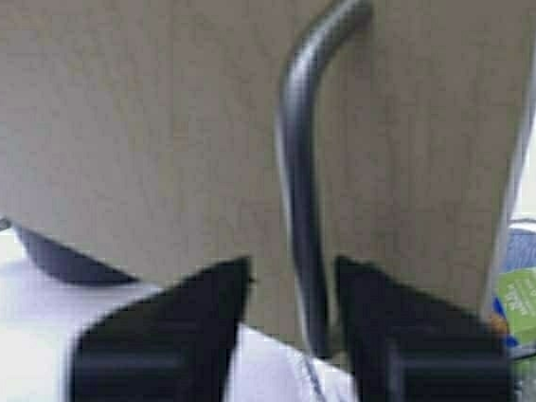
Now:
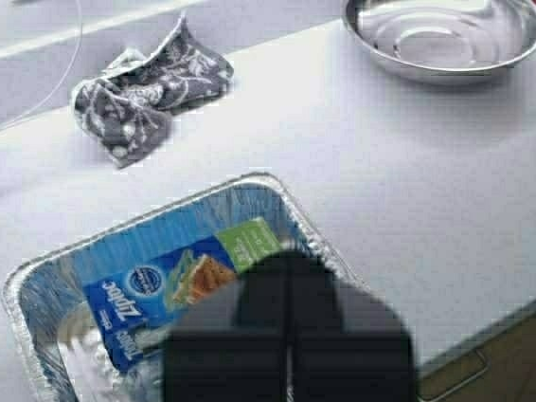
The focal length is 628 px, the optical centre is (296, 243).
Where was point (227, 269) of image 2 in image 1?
[497, 316]
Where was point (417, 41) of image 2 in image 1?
out of view
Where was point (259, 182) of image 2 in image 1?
[534, 229]
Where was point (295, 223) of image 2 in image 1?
out of view
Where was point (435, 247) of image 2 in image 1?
out of view
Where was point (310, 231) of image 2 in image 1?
out of view
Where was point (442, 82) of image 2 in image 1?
out of view
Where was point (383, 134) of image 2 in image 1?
out of view
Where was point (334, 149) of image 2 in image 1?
out of view
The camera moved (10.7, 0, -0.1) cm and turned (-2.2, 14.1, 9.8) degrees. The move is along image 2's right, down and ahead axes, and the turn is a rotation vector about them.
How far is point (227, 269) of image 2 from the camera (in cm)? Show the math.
In image 1: (497, 316)
Lens distortion: small
With the camera's turn undone = (497, 316) rotated by (2.2, -14.1, -9.8) degrees = (343, 268)
Parallax in x = 343 - 227 = 116 px
Pixels from centre = 343 - 296 = 47 px
Depth = (focal length * move right - pixels from centre * move ahead) / parallax = (628 * 10.7 - 47 * (-0.1)) / 116 = (6719.6 - (-4.7)) / 116 = 6724.3 / 116 = 58.0 cm
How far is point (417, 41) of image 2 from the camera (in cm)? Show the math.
In image 1: out of view, so can't triangulate
Depth by eye ≈ 90.5 cm
